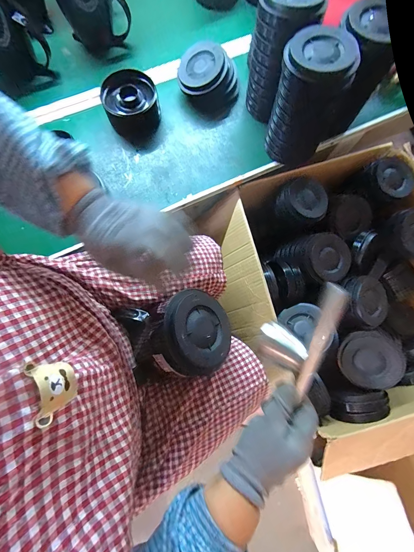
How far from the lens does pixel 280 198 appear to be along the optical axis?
626mm

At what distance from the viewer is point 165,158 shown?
579 mm

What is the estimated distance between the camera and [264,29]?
1.573 ft

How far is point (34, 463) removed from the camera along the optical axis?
0.571 ft

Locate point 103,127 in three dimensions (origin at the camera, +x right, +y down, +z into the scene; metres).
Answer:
(-0.243, -0.349, 0.578)

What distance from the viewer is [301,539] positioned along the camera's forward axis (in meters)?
1.025

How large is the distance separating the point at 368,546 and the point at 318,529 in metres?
0.151

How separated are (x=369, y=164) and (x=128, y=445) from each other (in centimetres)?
77.8

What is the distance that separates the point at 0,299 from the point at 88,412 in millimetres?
125

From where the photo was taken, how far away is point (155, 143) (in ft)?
1.923

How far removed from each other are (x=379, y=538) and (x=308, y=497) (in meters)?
0.235

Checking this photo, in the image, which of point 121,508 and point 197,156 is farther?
point 197,156

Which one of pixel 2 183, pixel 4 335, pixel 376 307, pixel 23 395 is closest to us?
pixel 23 395

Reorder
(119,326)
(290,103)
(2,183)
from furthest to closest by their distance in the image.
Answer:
(290,103), (119,326), (2,183)

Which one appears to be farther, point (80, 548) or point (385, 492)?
point (385, 492)

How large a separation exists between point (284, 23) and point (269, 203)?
338 mm

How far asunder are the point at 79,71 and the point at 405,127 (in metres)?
0.992

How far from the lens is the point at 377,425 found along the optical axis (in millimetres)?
494

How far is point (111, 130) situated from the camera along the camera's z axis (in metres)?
0.579

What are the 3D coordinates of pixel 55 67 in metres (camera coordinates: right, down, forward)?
(-0.388, -0.536, 0.632)

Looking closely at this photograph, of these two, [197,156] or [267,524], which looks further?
[267,524]

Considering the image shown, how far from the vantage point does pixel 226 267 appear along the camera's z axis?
631 millimetres

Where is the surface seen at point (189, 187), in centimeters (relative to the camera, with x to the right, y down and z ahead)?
(-4.1, -20.3, 56.5)
